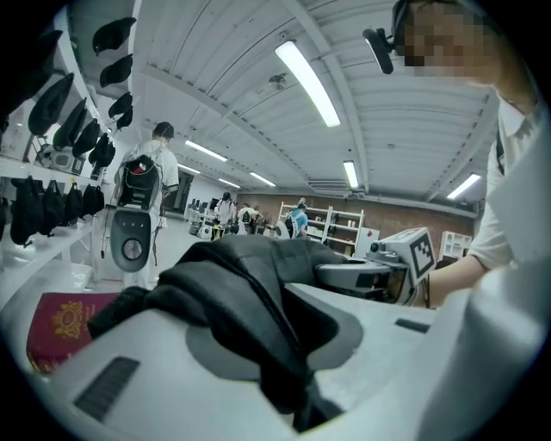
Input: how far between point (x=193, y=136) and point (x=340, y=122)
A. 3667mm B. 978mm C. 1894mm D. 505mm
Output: A. 3667mm
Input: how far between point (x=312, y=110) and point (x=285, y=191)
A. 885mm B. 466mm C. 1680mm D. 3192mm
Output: D. 3192mm
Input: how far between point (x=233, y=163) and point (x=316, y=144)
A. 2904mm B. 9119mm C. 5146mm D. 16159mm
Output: A. 2904mm
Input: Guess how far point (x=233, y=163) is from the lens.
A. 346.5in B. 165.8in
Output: B. 165.8in
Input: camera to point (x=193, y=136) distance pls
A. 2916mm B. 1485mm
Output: A. 2916mm
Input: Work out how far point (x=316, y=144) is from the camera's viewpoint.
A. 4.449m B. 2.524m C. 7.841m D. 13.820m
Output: B. 2.524m
